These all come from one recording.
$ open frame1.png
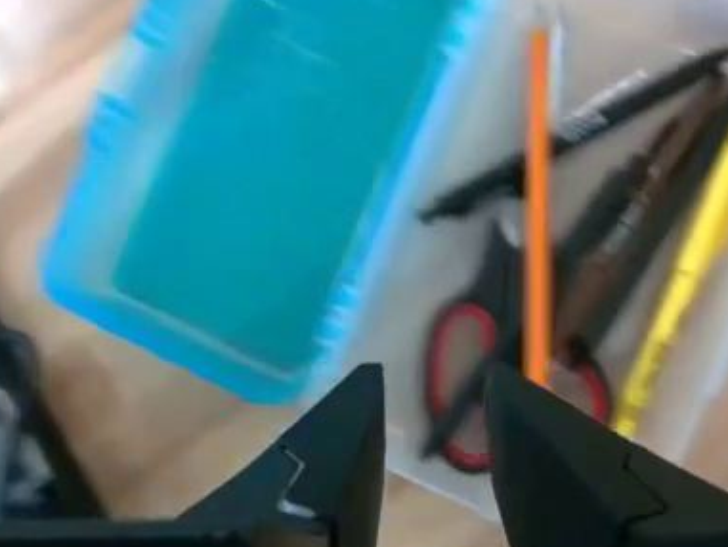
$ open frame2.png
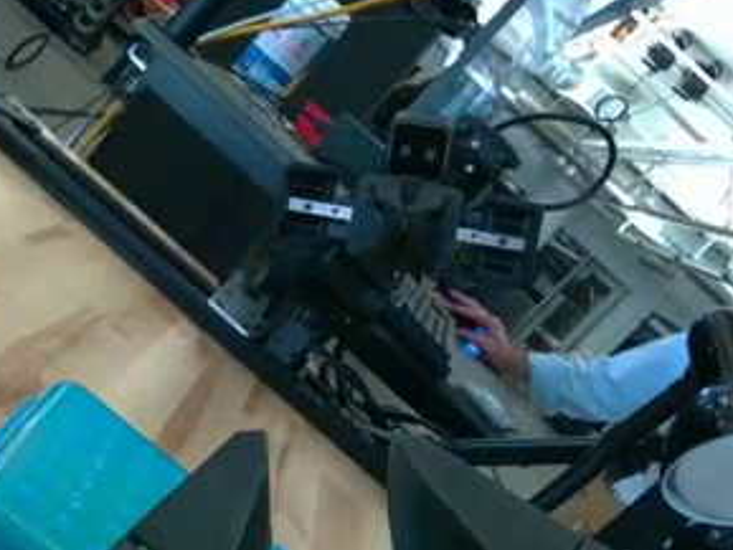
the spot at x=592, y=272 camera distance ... 426 cm
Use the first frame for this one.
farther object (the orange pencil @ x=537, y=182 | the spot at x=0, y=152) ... The spot at x=0, y=152
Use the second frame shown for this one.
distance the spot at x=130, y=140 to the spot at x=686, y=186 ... 390 cm
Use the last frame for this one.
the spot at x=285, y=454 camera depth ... 59 cm
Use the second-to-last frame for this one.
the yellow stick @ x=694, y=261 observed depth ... 25 cm
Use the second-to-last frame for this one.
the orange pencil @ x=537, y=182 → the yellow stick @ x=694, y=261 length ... 7 cm
